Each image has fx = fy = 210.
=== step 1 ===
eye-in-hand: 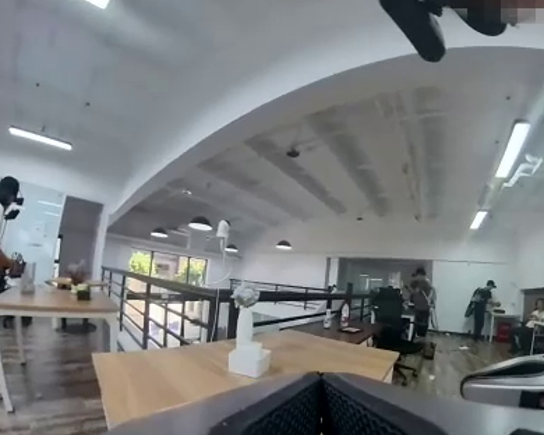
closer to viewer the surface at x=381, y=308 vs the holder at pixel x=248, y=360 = the holder at pixel x=248, y=360
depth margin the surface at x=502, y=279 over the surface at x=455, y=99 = 1.30 m
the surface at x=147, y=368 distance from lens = 0.58 m
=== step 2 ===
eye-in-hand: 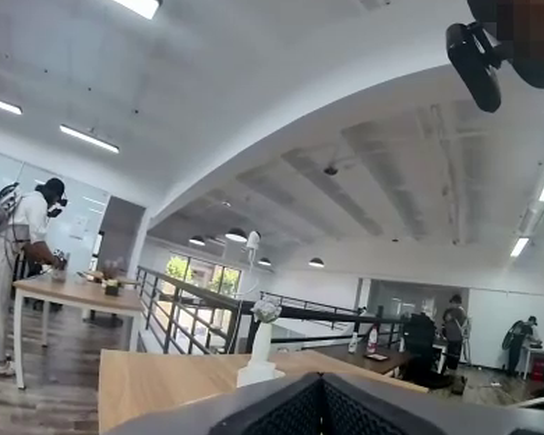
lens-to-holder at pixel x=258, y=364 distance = 0.59 m
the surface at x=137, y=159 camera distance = 4.86 m
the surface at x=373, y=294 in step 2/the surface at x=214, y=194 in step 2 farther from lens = the surface at x=214, y=194 in step 2
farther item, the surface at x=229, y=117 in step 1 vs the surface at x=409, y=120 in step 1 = the surface at x=409, y=120 in step 1
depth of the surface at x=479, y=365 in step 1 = 1.75 m
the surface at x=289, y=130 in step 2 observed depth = 1.45 m
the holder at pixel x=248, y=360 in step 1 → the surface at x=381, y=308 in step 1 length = 2.36 m
